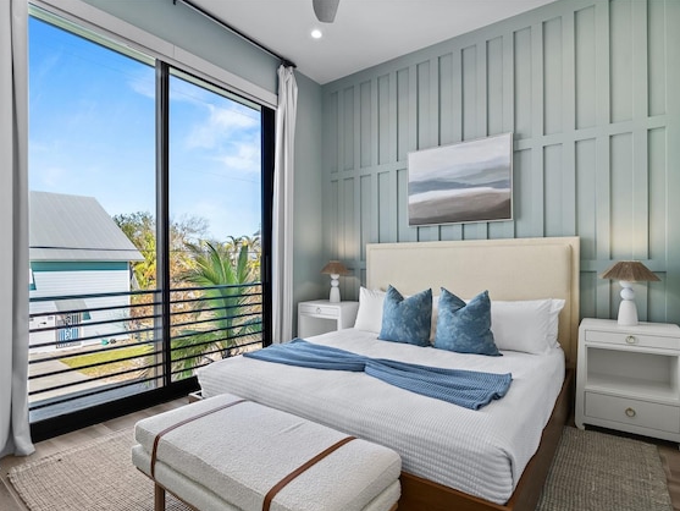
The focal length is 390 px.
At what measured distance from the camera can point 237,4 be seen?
120 inches

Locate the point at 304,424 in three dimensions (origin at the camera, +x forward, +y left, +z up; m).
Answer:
(1.57, 0.14, -0.67)

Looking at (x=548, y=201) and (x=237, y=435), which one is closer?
(x=237, y=435)

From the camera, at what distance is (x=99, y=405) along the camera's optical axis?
2745 millimetres

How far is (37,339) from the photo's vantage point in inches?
100

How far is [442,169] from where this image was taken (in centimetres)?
343

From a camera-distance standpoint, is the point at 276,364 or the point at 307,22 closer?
the point at 276,364

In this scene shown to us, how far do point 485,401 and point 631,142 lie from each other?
2.23m

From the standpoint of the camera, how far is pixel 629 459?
2053 millimetres

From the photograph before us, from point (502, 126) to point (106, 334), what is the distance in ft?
11.1

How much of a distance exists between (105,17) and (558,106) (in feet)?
10.5

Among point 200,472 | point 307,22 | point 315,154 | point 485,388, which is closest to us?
point 200,472

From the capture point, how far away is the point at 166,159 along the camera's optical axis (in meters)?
3.11

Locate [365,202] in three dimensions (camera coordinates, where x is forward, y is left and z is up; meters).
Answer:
(4.01, -0.27, 0.54)

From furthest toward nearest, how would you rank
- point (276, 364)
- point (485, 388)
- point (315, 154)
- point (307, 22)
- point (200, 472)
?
point (315, 154) > point (307, 22) > point (276, 364) > point (485, 388) > point (200, 472)

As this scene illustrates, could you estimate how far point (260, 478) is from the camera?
1.24 metres

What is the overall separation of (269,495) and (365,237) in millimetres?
3016

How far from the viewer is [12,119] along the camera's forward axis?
7.44 ft

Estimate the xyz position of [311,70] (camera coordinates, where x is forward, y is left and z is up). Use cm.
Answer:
(406, 28, 190)

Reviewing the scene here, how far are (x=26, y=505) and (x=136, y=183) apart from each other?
2.01m

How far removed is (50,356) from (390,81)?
352 cm

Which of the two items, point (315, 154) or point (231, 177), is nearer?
point (231, 177)

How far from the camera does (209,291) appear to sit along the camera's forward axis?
136 inches
